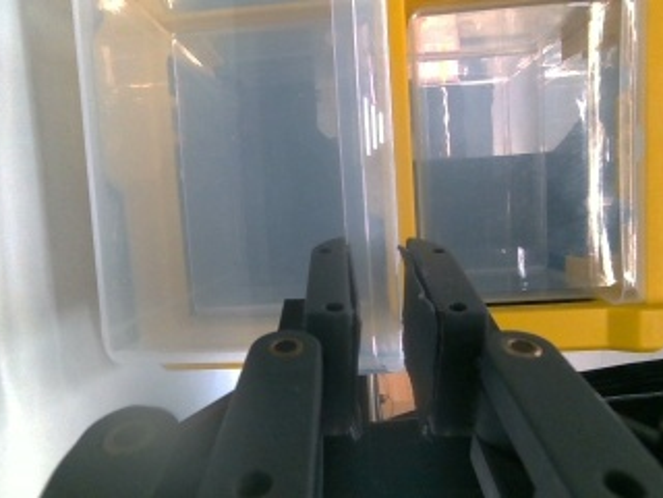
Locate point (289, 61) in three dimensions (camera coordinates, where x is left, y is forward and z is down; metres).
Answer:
(0.015, 0.164, -0.068)

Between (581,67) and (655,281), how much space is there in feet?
0.285

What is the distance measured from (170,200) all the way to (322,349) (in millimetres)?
117

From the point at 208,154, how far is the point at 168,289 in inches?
2.10

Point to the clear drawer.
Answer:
(243, 196)

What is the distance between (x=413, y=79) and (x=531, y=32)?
0.162 ft

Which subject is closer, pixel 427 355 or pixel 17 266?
pixel 427 355

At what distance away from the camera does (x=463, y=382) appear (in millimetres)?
76

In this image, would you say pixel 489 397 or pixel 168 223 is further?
pixel 168 223

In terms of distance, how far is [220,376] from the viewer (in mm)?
245

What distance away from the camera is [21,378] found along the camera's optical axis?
12.8 cm

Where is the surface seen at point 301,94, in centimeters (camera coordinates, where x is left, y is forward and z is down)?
(1.1, 16.6, -5.7)

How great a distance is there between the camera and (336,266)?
0.091 metres

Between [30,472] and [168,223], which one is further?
[168,223]

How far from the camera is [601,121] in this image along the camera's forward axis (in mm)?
173

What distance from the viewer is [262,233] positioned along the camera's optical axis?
17.3cm

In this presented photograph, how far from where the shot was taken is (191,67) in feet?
0.541

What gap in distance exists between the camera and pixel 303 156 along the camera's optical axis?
6.63 inches
